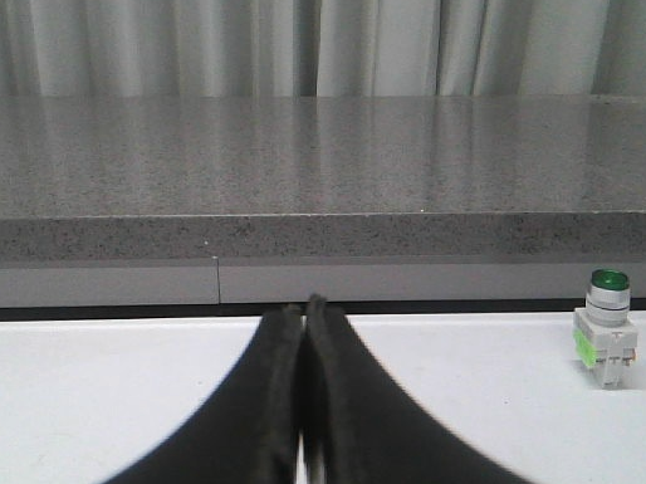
<question>If I'm looking through this camera, how far away is the green-capped switch at (607, 330)?
[a] 85.7 centimetres [b] 43.9 centimetres [c] 167.0 centimetres [d] 22.5 centimetres</question>
<answer>[b] 43.9 centimetres</answer>
<question>Which has the larger distance to the camera, point (214, 182) or point (92, 97)?
[a] point (214, 182) [b] point (92, 97)</question>
<answer>[b] point (92, 97)</answer>
<question>depth check: point (76, 15) vs point (373, 462), which is farther
[a] point (373, 462) [b] point (76, 15)</question>
<answer>[b] point (76, 15)</answer>
